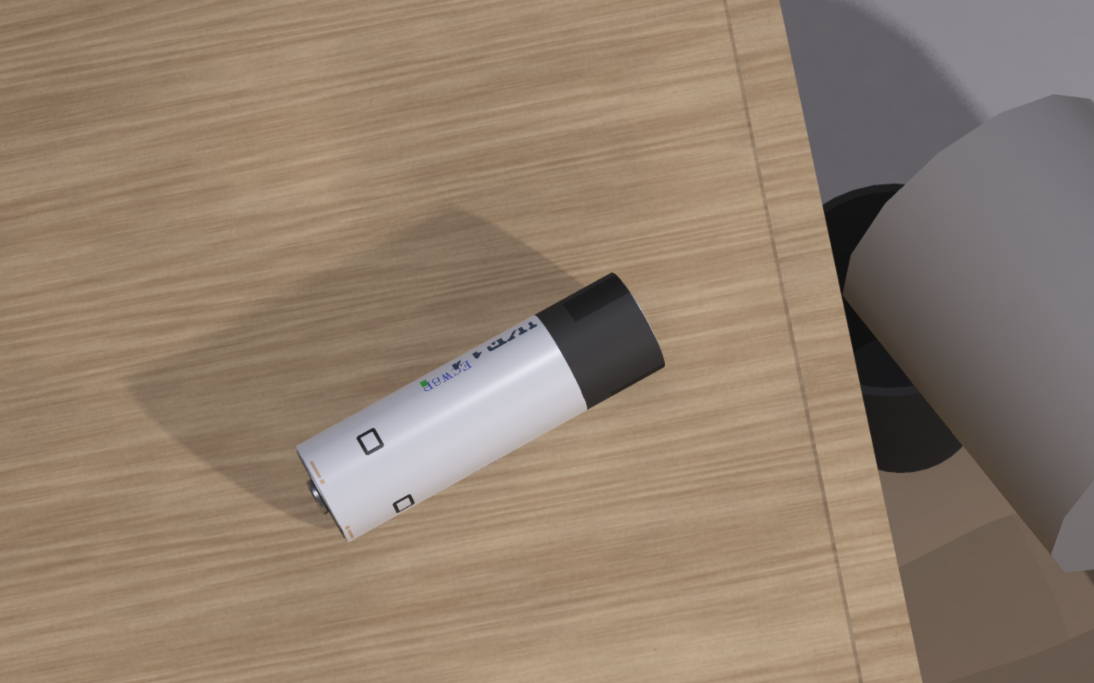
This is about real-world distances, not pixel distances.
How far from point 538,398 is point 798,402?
51 mm

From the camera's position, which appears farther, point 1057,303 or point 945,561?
point 945,561

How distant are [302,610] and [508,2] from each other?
13.9cm

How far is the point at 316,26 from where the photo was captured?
65.5 centimetres

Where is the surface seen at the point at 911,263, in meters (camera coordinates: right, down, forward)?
(0.086, -0.018, 0.737)

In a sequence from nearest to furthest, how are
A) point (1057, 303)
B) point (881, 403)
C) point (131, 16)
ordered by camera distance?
point (131, 16), point (1057, 303), point (881, 403)

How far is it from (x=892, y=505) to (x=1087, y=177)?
0.343 meters

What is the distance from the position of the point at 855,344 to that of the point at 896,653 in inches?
20.09

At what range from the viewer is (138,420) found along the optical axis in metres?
0.620

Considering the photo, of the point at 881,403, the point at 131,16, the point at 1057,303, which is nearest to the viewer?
the point at 131,16

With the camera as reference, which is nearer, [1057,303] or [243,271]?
[243,271]

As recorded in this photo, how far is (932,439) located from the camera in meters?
1.034

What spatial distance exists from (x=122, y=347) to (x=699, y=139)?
12.3 centimetres

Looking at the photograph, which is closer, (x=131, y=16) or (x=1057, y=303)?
(x=131, y=16)

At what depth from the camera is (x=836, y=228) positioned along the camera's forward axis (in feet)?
3.366

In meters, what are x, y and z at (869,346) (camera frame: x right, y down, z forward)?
(0.112, 0.002, 1.084)

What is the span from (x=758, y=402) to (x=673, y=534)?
3.2 centimetres

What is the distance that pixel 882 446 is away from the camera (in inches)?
40.86

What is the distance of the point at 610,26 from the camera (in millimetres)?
645

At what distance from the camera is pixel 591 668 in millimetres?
583

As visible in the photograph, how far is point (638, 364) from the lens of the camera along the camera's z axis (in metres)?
0.594

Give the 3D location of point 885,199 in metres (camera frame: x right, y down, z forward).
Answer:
(0.110, -0.046, 1.020)

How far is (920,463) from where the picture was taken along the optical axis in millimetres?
1057
